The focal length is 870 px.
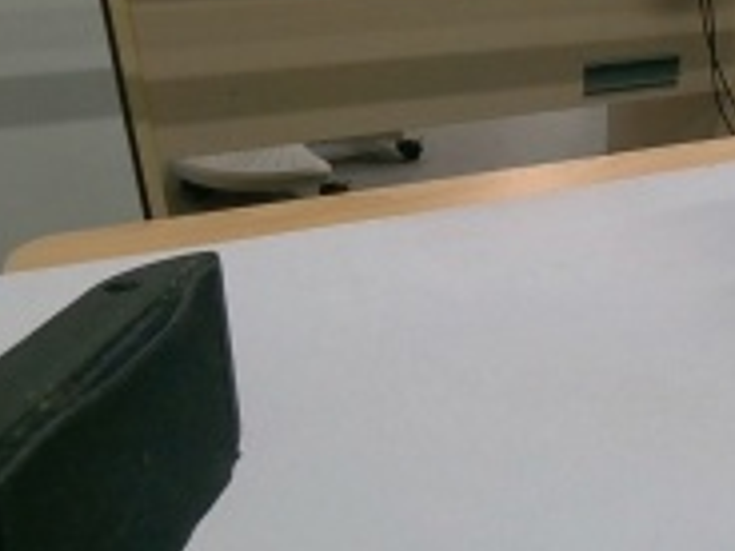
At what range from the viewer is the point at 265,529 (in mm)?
278

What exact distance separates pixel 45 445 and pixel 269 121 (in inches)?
58.98

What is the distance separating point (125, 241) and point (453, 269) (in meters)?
0.211

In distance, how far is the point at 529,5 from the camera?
1.517 meters

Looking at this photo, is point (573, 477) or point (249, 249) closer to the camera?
point (573, 477)

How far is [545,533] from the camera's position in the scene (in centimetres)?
26.1

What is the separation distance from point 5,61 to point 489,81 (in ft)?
2.514

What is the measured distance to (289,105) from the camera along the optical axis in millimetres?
1526

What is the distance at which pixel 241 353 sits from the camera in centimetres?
37.2

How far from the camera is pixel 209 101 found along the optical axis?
1498mm

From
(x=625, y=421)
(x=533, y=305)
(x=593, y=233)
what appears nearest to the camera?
(x=625, y=421)

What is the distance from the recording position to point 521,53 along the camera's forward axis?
156.3cm

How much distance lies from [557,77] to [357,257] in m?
1.265

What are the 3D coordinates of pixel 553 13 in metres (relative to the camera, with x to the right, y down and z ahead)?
(0.337, -0.479, 1.535)

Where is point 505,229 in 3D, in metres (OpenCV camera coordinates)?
(0.074, -0.025, 0.460)

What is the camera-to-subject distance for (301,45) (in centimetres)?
147.7

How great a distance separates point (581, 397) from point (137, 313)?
0.852ft

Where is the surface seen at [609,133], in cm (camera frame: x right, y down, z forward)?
(63.1, -37.2, 219.4)

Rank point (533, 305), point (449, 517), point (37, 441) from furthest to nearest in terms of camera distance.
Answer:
1. point (533, 305)
2. point (449, 517)
3. point (37, 441)

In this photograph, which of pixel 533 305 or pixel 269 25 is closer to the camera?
pixel 533 305

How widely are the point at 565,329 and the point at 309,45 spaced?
1.202 metres

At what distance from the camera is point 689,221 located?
45.1 cm
